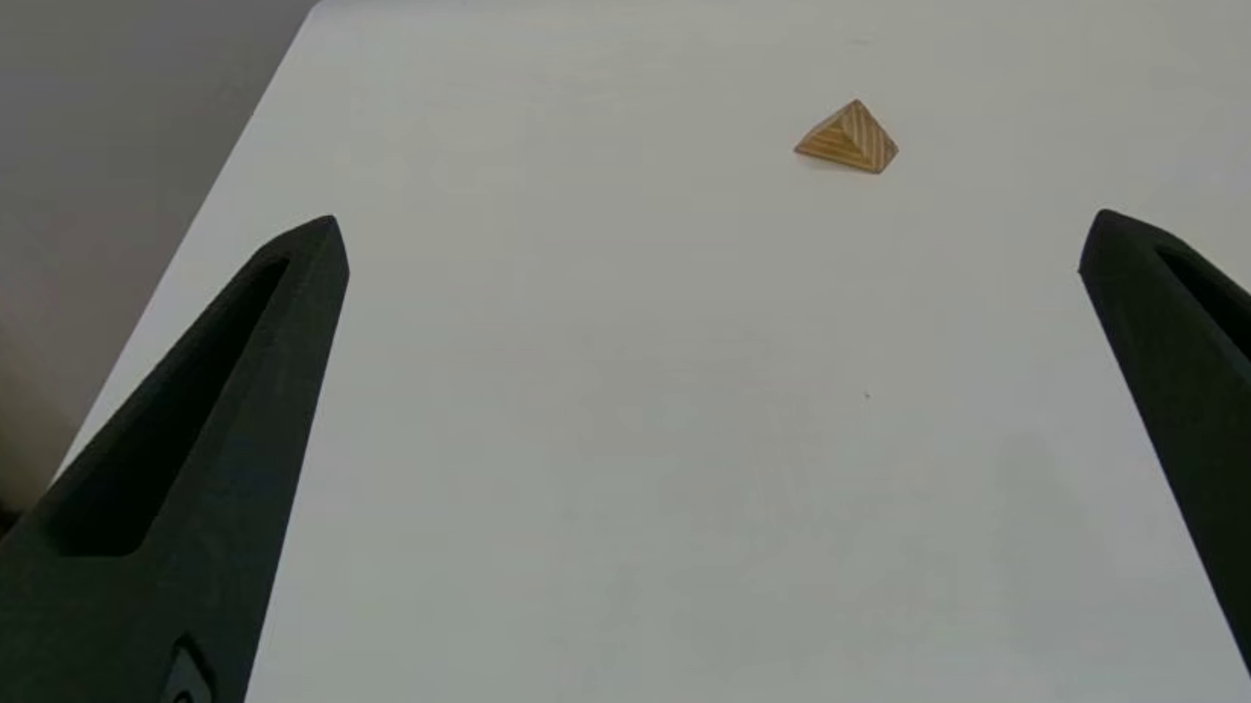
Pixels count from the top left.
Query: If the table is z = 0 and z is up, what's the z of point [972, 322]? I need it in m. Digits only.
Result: 0.00
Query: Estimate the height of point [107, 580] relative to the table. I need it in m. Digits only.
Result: 0.23
